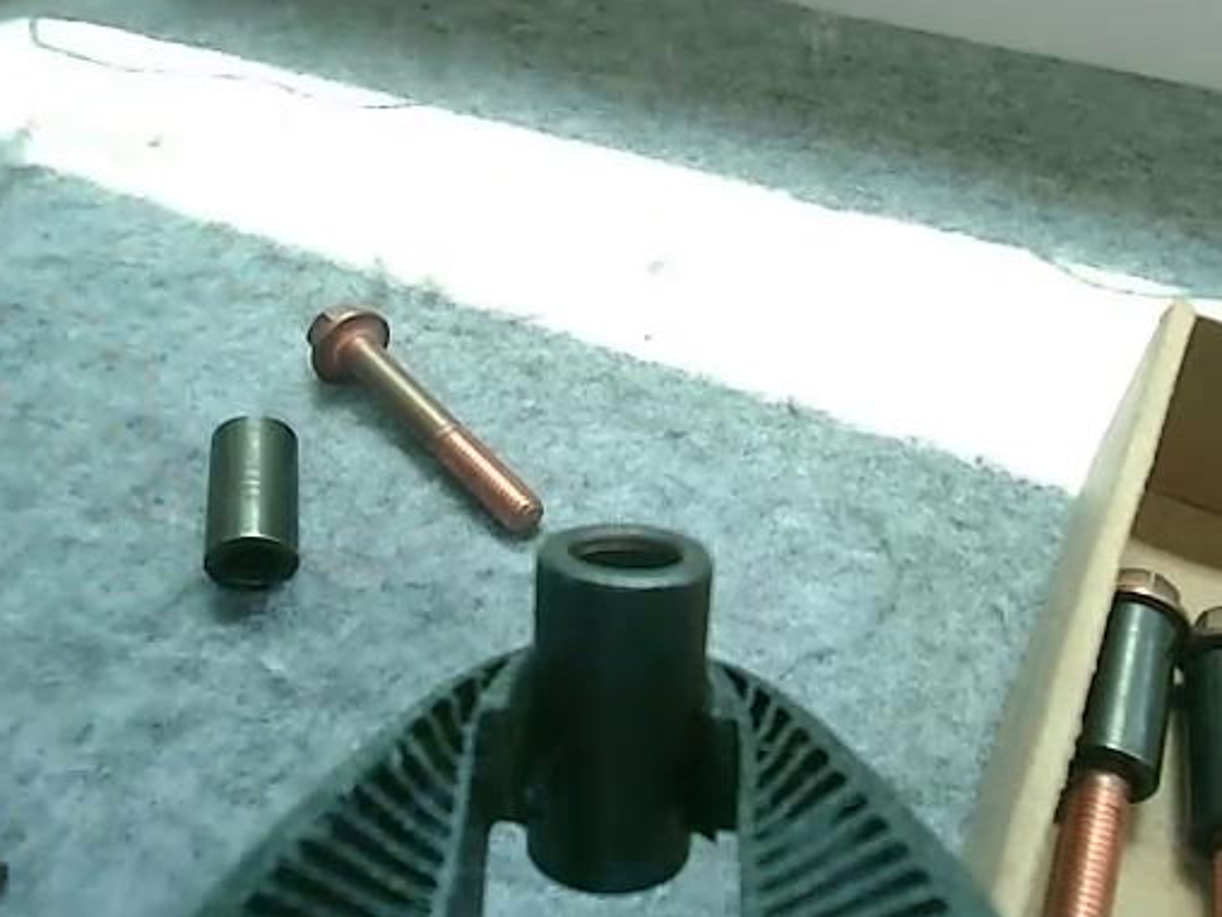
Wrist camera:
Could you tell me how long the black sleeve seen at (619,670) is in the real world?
4.1 cm, roughly.

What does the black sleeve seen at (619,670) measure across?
Probably around 1.9 cm.

